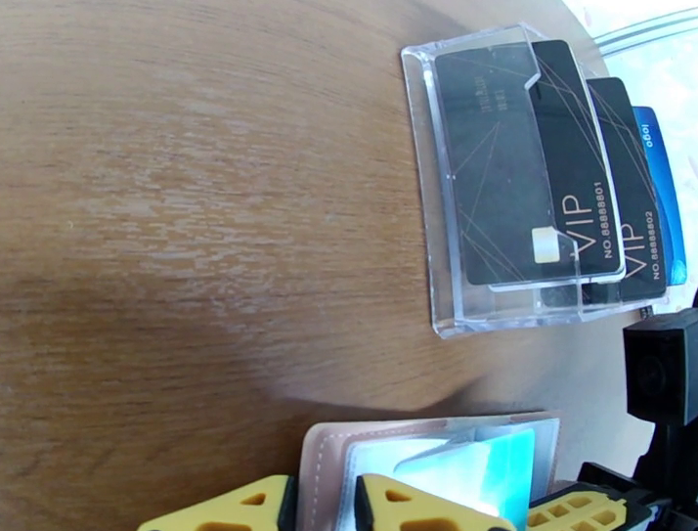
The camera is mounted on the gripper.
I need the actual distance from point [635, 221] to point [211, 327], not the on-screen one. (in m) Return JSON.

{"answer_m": 0.134}

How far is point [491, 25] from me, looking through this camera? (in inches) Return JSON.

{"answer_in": 7.2}

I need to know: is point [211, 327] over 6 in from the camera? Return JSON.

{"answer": false}

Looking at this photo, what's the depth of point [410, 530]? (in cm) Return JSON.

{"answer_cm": 6.6}

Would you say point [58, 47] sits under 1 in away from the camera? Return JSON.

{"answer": false}

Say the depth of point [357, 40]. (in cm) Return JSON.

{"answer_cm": 11.6}

